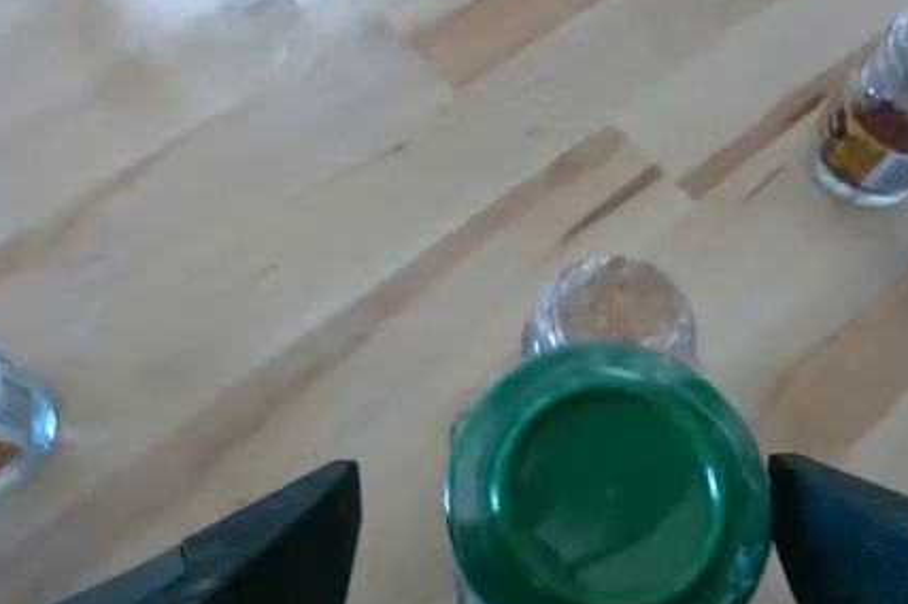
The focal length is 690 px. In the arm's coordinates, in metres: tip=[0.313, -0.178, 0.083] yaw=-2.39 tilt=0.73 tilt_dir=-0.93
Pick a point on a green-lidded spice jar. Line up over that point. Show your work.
Green-lidded spice jar: pixel (607, 505)
Going straight down, the gripper lands at: (554, 487)
Error right in the picture ≈ 0.004 m
Error up in the picture ≈ -0.006 m
Picture right, in the arm's axes = (cos(yaw), sin(yaw)) = (cos(-2.39), sin(-2.39)) = (-0.731, -0.683)
Picture up, in the arm's axes = (-sin(yaw), cos(yaw)) = (0.683, -0.731)
Move = error right · picture right + error up · picture up = 0.004 · (-0.731, -0.683) + (-0.006) · (0.683, -0.731) = (-0.007, 0.002) m
New position = tip + move = (0.313, -0.178) + (-0.007, 0.002) = (0.306, -0.176) m
Length of the move = √((-0.007)² + 0.002²) = 0.007 m
Lined up before the move (within 0.02 m)? 0.007 < 0.02, so yes
